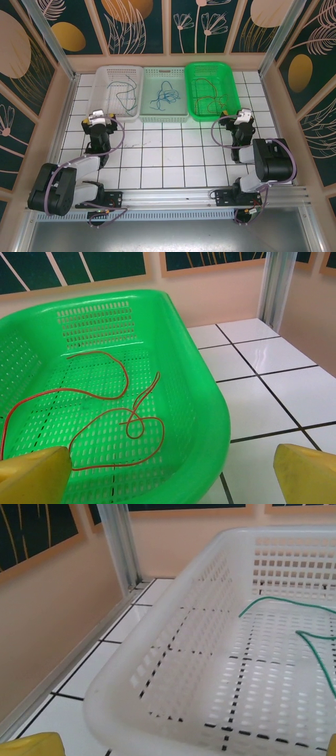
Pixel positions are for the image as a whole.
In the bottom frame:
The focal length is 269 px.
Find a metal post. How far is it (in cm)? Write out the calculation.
Pixel: (115, 531)
Endpoints: (107, 540), (132, 533)
Span in pixels = √((132 - 107)² + (540 - 533)²) = 26 px
Physical span ≈ 5.1 cm
Depth = focal length × physical span / span in pixels = 269 × 5.1 / 26 = 52.8 cm
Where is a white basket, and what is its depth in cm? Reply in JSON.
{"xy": [179, 754], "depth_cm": 11.9}
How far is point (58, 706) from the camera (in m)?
0.289
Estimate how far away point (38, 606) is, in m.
0.365
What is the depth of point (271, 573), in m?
0.384
